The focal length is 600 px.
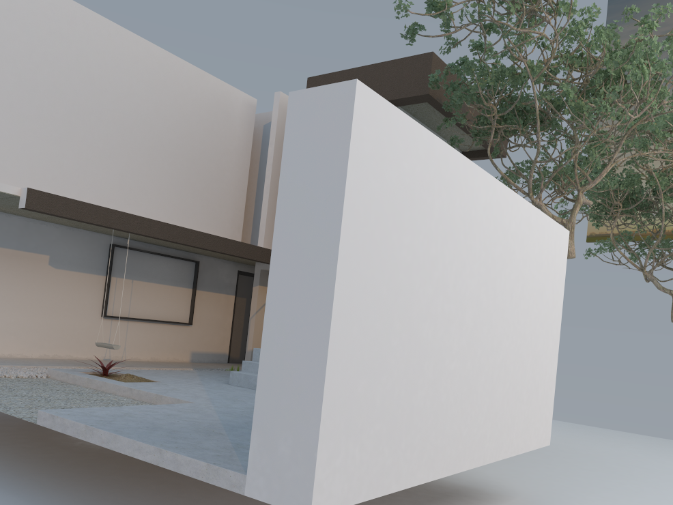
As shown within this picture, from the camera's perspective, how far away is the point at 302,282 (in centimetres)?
335

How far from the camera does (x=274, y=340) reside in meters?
3.40

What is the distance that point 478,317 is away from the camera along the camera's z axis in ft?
15.6

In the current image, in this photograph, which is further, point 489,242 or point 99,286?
point 99,286

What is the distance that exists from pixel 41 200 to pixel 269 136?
6.01 meters

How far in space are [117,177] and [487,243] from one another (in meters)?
7.89

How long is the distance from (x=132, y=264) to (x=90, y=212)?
2.86 meters

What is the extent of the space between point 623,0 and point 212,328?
18050 millimetres

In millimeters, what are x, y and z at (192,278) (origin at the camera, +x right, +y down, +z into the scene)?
(-2873, 515, 12082)

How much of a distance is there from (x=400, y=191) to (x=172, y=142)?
29.2 ft

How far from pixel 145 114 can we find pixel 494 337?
27.9 ft

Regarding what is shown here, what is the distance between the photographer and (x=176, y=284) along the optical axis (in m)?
11.8

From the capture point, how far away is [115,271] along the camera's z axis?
1070 cm

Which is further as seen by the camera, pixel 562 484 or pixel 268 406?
pixel 562 484

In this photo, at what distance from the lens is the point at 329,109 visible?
11.3 ft

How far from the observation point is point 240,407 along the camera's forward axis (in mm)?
6014

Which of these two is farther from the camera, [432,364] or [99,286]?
[99,286]

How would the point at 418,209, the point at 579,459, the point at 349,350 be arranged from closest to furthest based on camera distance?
the point at 349,350 < the point at 418,209 < the point at 579,459

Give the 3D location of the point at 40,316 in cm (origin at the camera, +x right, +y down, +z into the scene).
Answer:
(-473, 102, 962)

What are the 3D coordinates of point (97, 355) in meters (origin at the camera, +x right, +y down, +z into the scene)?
(-4.15, 1.80, 10.40)

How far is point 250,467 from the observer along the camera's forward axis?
11.0 ft

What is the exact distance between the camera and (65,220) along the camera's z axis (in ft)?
30.5

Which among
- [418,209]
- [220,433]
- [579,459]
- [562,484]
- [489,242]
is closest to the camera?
[418,209]
